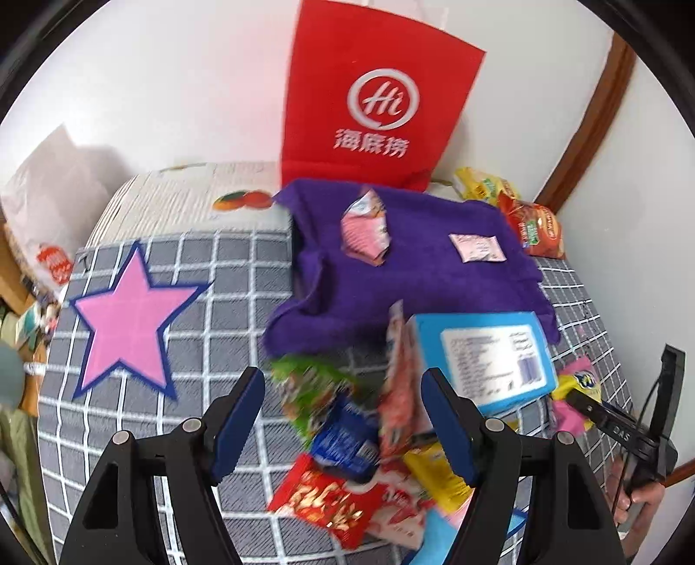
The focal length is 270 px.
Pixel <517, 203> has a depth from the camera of 14 inches.
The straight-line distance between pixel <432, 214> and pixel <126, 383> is 17 inches.
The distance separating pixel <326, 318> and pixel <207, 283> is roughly 5 inches.
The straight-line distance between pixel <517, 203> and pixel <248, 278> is 17 inches.
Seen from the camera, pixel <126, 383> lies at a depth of 7 inches.
